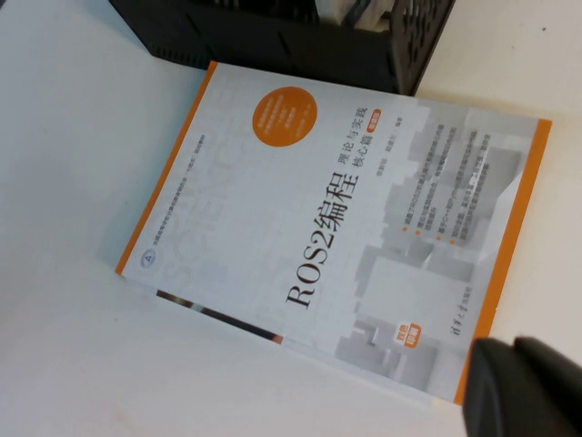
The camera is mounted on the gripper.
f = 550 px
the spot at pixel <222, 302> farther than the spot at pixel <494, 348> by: 0.281 meters
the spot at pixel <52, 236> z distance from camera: 0.482 meters
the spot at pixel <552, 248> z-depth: 0.360 meters
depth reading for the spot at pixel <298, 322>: 0.365 meters
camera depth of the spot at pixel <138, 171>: 0.480 meters
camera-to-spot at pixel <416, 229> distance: 0.362 meters
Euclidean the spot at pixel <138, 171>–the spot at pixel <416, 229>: 0.250 meters
